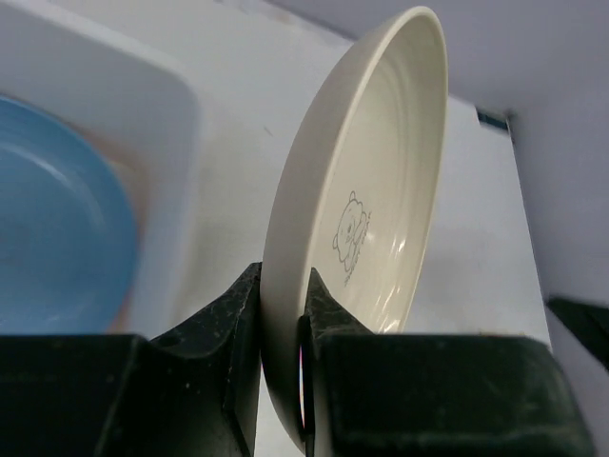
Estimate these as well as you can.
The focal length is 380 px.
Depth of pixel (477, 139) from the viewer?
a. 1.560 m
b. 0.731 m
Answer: b.
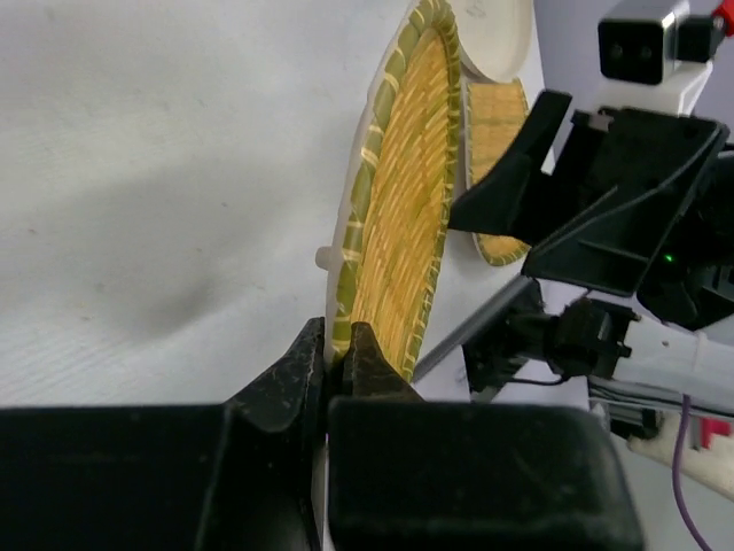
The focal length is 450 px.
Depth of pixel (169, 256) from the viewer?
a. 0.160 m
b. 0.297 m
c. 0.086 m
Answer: b.
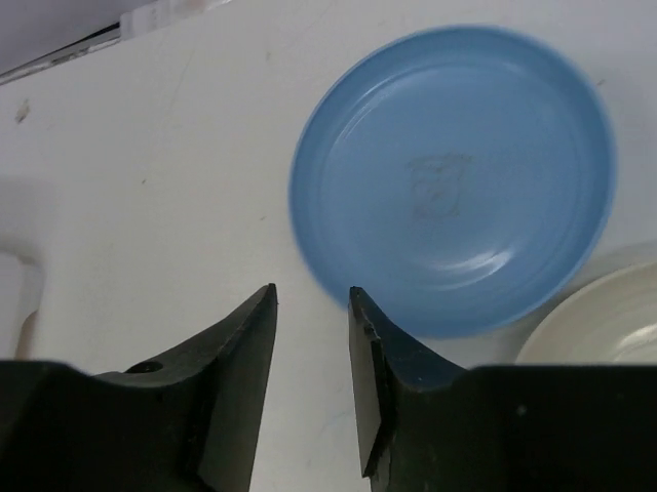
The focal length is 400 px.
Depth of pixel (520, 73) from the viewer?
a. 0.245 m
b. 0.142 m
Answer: a.
